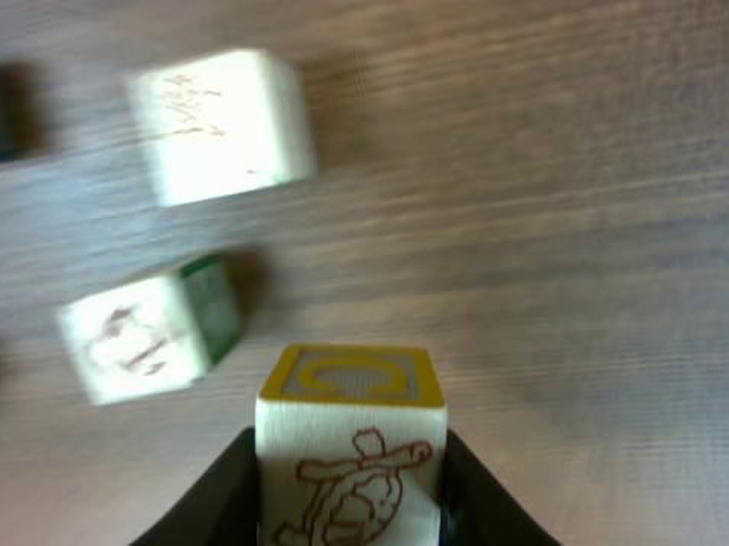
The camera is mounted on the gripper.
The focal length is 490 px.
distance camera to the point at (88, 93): 13.8 cm
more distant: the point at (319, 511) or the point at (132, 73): The point at (132, 73)
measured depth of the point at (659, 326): 13.7 cm
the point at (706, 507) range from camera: 14.8 cm
